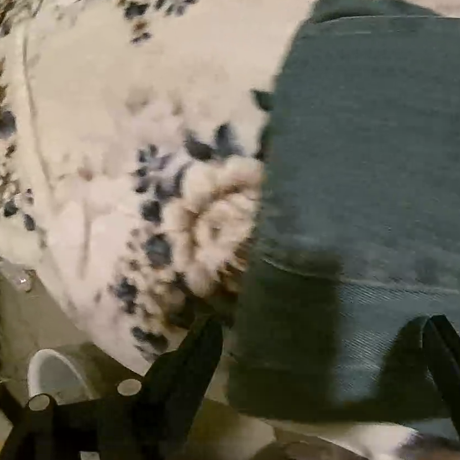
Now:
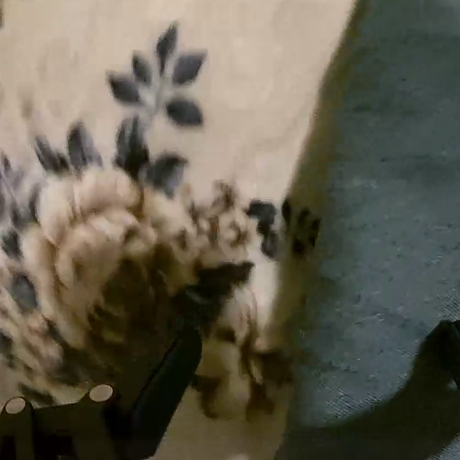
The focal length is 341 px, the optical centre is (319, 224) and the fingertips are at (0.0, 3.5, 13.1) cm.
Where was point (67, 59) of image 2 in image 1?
[215, 74]
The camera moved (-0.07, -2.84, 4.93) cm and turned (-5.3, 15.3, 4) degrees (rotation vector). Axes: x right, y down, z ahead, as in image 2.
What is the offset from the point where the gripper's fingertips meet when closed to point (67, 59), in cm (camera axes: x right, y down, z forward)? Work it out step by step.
Same point in image 1: (215, 74)
Lens distortion: too large to triangulate
Estimated depth ~ 12.5 cm
Right of the camera ~ -13.2 cm
Down from the camera ~ -8.6 cm
From the fingertips = (right, down, depth) - fingertips = (-13.2, -8.6, 12.5) - (0.0, 3.5, 13.1) = (-13.2, -12.1, -0.6) cm
Would closing now pinch that exact spot? no
